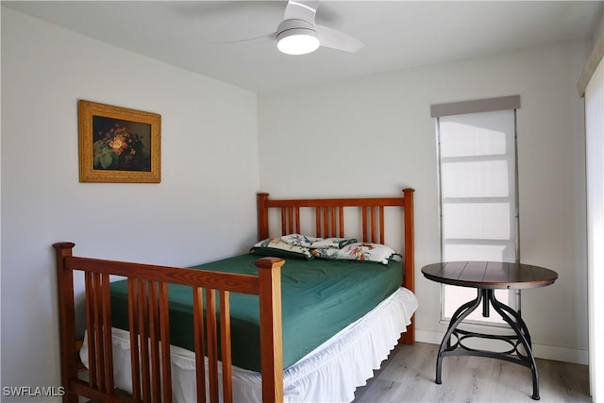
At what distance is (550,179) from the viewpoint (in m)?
2.88

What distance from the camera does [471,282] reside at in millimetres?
2314

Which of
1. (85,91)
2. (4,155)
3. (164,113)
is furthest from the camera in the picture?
(164,113)

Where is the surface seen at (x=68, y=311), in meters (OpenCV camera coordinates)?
(-1.38, 0.65, 2.33)

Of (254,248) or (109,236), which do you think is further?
(254,248)

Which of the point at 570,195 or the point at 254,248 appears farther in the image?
the point at 254,248

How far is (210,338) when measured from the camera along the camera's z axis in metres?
1.72

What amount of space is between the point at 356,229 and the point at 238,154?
1352mm

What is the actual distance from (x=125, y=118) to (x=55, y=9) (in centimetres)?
75

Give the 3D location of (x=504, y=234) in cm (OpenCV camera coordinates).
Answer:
(156, 25, 305)

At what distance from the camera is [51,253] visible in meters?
2.35

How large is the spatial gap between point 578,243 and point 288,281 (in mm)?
2065

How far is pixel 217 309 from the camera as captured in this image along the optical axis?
1.99m

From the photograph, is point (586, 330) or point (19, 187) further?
point (586, 330)

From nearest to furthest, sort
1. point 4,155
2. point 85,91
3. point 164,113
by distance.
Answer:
point 4,155
point 85,91
point 164,113

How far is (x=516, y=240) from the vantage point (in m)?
3.00

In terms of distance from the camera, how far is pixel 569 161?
9.25 feet

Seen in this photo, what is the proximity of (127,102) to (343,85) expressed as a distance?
6.09 feet

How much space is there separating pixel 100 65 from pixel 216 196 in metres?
1.40

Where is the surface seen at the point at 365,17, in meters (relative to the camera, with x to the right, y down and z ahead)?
(0.38, -1.10, 2.37)

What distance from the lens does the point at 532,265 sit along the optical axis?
2840mm

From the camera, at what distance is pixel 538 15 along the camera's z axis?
2400 mm

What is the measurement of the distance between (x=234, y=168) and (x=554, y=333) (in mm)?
2955
